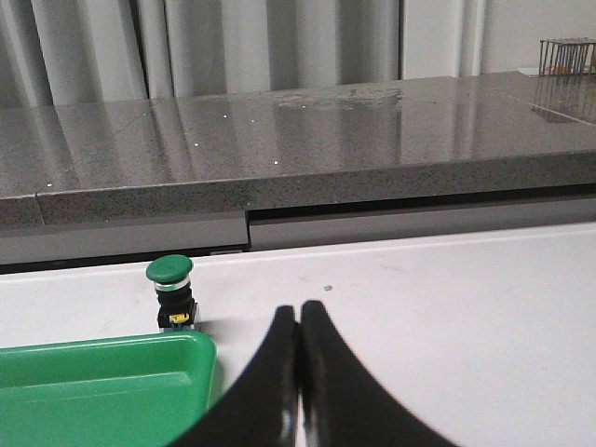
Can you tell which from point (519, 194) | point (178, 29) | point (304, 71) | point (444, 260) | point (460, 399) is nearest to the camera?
point (460, 399)

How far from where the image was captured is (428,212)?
561 millimetres

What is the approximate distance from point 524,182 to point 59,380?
0.52m

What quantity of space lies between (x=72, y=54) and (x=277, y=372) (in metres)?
1.20

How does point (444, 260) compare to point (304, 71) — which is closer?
point (444, 260)

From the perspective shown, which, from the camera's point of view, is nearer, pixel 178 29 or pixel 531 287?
pixel 531 287

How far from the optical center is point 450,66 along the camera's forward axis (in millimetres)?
1130

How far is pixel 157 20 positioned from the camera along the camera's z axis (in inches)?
41.03

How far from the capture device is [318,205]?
56.2 centimetres

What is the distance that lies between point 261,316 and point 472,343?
0.19 m

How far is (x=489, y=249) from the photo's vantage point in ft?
1.75

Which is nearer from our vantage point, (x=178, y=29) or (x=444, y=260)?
(x=444, y=260)

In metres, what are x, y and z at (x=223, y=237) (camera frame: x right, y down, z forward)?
(-0.086, 0.030, 0.557)

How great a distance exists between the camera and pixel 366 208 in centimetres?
56.3

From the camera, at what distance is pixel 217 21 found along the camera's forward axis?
110.5cm

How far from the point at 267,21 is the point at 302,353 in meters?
1.08

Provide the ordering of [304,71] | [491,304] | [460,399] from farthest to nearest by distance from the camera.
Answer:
1. [304,71]
2. [491,304]
3. [460,399]

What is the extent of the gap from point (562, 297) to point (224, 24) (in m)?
0.95

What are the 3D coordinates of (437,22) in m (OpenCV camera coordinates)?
(0.335, -0.447, 1.089)

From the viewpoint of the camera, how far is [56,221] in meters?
0.52

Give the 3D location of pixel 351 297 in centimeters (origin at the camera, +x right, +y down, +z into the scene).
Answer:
(5.7, 8.6, 46.4)

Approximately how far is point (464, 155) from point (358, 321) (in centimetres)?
24.7

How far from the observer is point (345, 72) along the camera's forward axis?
3.744ft
